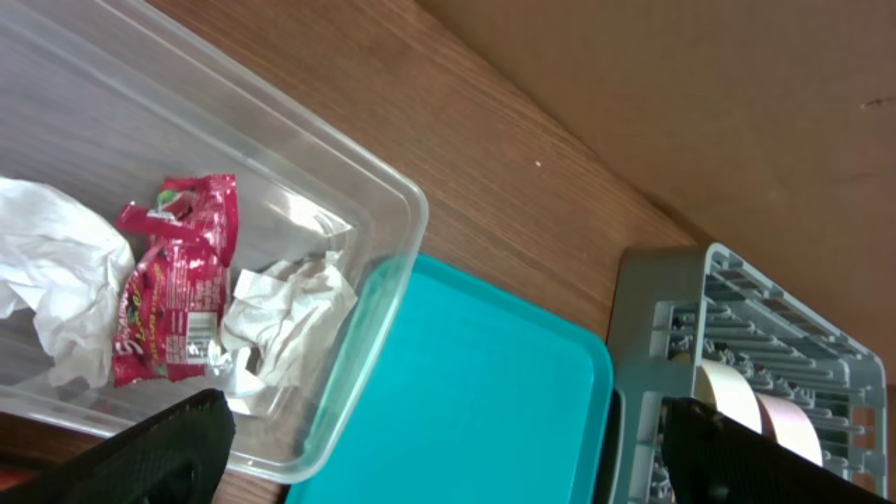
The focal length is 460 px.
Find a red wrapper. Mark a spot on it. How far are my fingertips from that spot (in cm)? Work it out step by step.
Where the fingertips would meet: pixel (444, 414), depth ≈ 9.5 cm
Red wrapper: pixel (165, 293), depth ≈ 27.8 cm
Ahead = object depth − fingertip depth = 27.8 − 9.5 = 18.3 cm
Right of the fingertips ≈ -17.4 cm
Down from the fingertips ≈ -0.9 cm
Straight-line distance = √(ahead² + right² + down²) = √(18.3² + (-17.4)² + (-0.9)²) = 25.3 cm
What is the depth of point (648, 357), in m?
0.47
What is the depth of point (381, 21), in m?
0.41
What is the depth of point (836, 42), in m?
0.33
